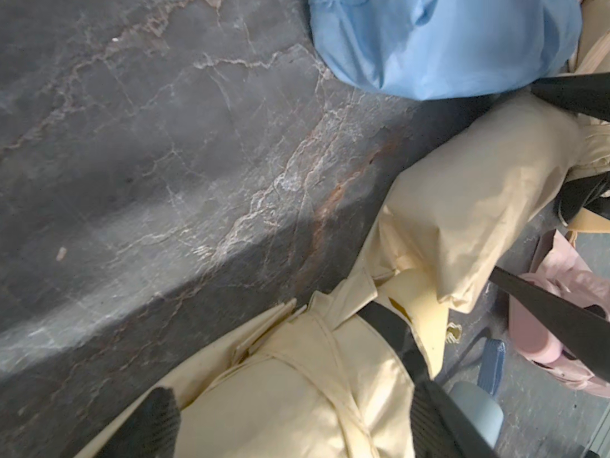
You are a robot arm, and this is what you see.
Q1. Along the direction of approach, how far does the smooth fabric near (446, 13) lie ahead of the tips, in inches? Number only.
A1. 2.9

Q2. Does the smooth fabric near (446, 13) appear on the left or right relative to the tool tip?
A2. right

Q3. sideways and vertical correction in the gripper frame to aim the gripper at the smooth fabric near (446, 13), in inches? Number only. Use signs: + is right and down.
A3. [2.0, -3.3]

